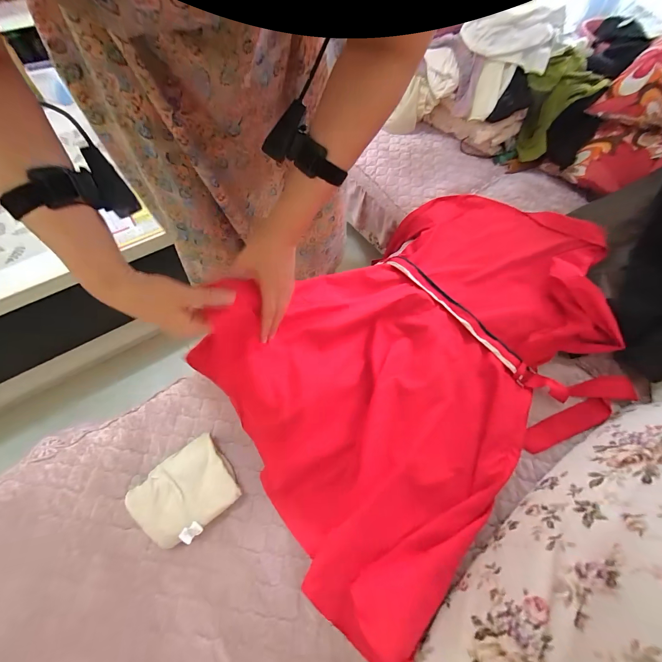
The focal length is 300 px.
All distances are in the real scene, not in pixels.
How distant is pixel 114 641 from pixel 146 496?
0.605 ft

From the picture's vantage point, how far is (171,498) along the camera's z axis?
453mm

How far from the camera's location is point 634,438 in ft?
1.50

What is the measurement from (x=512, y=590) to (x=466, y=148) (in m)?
1.12

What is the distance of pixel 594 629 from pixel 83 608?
24.89 inches

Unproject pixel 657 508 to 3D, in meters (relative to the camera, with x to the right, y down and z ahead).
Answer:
(0.376, 0.205, 0.344)

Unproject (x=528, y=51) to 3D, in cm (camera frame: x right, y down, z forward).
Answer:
(55.3, -78.1, 83.5)

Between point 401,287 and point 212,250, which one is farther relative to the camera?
point 401,287

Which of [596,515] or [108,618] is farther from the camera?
[108,618]

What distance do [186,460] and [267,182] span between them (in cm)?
52.0

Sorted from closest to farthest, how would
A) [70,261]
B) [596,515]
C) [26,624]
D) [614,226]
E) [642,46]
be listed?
[70,261] → [596,515] → [26,624] → [614,226] → [642,46]

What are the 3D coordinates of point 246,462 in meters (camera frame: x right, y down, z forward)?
(-0.147, 0.228, 0.517)

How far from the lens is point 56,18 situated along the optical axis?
1.119ft

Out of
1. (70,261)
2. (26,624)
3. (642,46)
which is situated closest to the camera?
(70,261)

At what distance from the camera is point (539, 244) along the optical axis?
0.75 meters

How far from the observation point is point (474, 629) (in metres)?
0.36

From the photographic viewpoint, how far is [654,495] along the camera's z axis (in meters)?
0.36

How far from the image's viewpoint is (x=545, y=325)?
616mm

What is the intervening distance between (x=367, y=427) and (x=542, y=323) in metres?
0.44

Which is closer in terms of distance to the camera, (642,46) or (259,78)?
(259,78)

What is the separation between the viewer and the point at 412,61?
1.029 feet

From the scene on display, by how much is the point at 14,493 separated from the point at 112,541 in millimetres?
204

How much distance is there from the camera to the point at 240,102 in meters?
0.41
